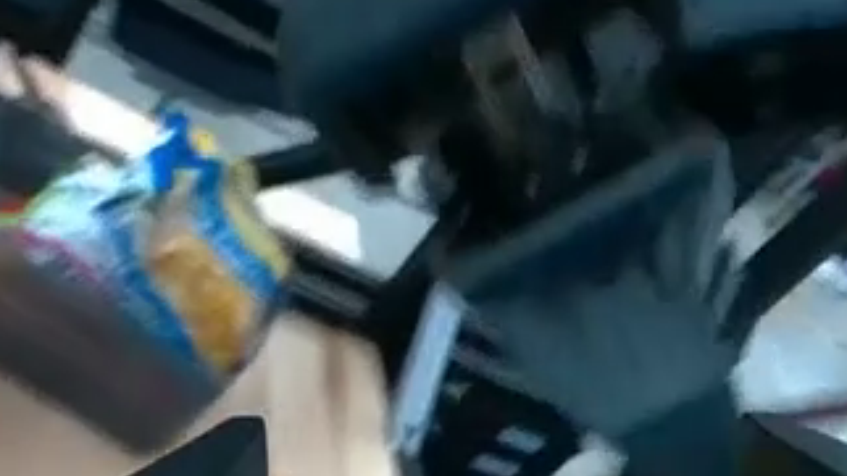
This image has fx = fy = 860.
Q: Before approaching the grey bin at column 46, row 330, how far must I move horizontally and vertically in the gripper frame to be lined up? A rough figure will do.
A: 20 cm left, 11 cm down
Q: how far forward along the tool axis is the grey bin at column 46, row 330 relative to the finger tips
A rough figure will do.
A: approx. 30 cm
